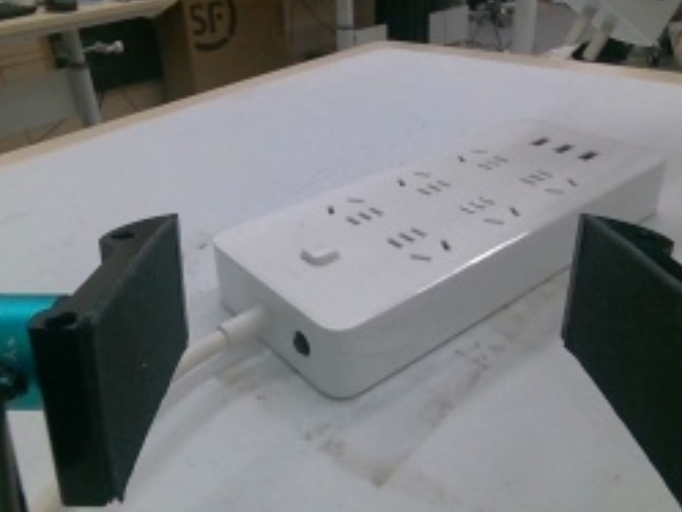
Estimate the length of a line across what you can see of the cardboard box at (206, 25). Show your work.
Real size ≈ 59.1 cm
Opposite edges: (158, 29), (281, 19)
Size in the image = √((281 − 158)² + (29 − 19)²) = 123 px
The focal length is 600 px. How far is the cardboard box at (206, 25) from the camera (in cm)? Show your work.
Distance = focal length × real size / size in the image = 600 × 59.1 / 123 = 288.3 cm
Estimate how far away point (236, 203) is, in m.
0.339
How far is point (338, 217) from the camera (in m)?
0.250
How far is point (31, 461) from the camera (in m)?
0.184
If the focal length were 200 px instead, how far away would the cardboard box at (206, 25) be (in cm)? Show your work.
Distance = focal length × real size / size in the image = 200 × 59.1 / 123 = 96.1 cm
